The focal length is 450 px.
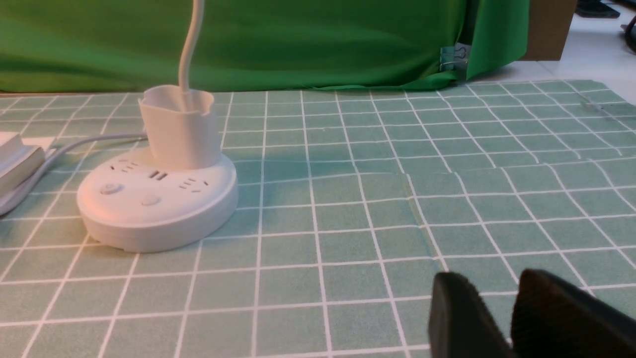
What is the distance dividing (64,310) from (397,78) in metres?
0.50

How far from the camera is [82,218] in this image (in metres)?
0.37

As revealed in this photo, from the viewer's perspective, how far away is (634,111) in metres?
0.58

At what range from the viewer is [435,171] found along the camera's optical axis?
463mm

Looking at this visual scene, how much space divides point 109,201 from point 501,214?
336mm

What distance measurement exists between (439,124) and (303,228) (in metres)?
0.26

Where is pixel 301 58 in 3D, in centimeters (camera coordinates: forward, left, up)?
(62.6, 2.2, 17.4)

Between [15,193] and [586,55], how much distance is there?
84.8 cm

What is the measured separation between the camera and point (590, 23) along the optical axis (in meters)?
0.94

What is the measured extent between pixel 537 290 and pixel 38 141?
0.55 m

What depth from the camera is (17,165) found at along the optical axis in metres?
0.42

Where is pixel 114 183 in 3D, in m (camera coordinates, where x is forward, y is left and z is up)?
(0.384, 0.172, 0.000)

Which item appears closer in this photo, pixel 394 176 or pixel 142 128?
pixel 394 176

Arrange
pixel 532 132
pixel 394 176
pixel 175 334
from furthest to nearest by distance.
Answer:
1. pixel 532 132
2. pixel 394 176
3. pixel 175 334

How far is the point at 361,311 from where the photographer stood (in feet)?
1.03

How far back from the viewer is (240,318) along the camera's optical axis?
30.7cm

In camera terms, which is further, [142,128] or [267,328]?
[142,128]

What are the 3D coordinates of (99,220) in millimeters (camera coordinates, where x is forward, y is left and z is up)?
(354, 171, -29)

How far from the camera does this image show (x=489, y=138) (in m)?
0.52

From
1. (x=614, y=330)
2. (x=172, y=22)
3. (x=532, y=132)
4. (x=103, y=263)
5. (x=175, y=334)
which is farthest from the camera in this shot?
(x=172, y=22)

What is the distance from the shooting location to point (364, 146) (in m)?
0.51

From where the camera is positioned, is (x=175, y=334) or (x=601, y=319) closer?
(x=601, y=319)

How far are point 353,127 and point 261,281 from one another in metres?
0.27
